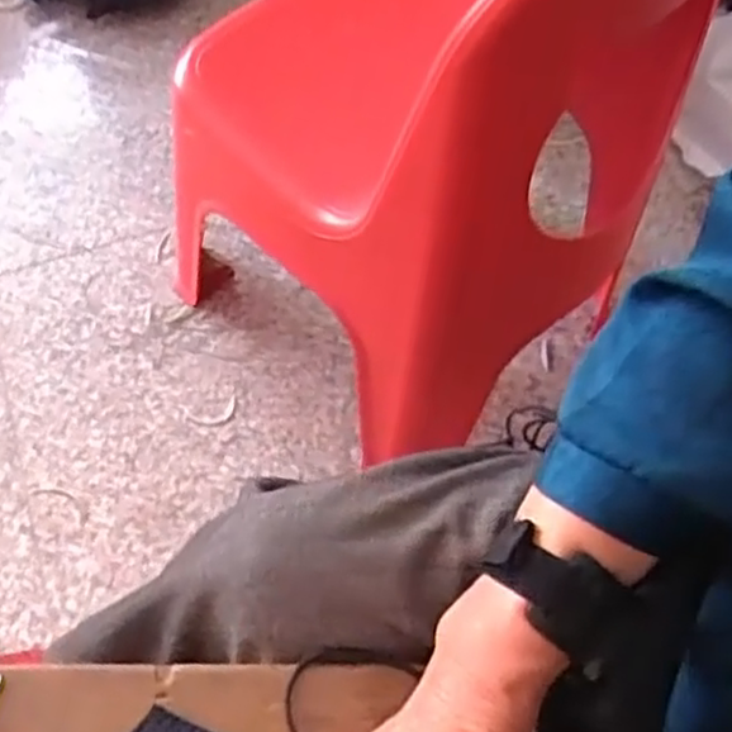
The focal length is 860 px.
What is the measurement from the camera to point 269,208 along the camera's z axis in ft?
2.337

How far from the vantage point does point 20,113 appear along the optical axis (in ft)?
3.878

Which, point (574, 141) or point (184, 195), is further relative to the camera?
point (574, 141)

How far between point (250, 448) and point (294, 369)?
108 millimetres

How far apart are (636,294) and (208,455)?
0.626 meters

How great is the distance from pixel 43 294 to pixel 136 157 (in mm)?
244

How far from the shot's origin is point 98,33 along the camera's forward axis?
1.261 meters

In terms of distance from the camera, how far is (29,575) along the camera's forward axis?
83.8cm

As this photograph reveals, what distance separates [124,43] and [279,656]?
110.1 cm

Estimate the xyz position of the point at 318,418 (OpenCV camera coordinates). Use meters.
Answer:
(-0.055, 0.057, 0.943)

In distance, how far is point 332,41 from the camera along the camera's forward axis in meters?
0.887

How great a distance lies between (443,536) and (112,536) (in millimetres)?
533

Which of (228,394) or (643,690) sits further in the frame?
(228,394)

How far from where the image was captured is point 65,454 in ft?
2.972

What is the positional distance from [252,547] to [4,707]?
14.1 centimetres

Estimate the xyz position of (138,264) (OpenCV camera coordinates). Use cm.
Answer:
(-28.3, -12.7, 102.9)

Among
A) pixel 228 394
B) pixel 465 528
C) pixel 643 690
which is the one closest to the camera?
pixel 643 690

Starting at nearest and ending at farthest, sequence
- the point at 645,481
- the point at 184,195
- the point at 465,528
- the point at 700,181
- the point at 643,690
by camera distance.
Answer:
the point at 645,481
the point at 643,690
the point at 465,528
the point at 184,195
the point at 700,181

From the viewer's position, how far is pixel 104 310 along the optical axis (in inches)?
39.41

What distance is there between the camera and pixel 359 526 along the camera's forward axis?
1.395ft

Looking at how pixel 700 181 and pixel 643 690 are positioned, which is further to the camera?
pixel 700 181

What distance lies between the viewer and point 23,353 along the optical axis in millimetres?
963

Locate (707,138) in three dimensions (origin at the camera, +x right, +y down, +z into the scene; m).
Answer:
(0.428, -0.291, 1.137)
